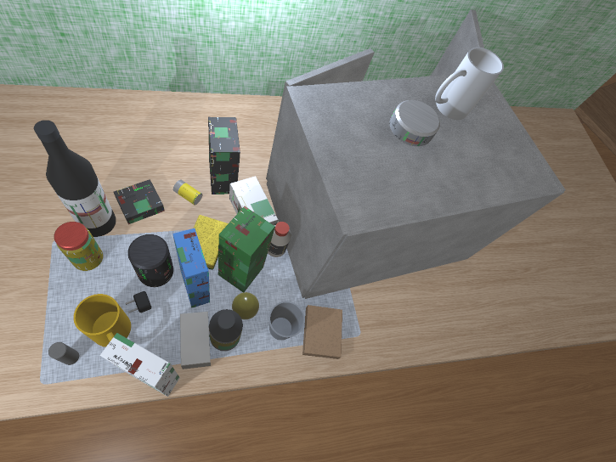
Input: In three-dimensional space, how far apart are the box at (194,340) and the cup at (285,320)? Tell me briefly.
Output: Straight line: 19.6 cm.
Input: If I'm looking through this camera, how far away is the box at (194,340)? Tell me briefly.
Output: 72.9 cm or so.
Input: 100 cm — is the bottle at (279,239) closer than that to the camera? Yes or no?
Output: yes
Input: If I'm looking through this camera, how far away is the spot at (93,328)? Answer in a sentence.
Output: The depth is 73.8 cm.
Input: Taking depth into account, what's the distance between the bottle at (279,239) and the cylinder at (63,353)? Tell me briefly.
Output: Close to 44.8 cm.
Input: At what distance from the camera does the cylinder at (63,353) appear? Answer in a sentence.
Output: That's 64.7 cm.
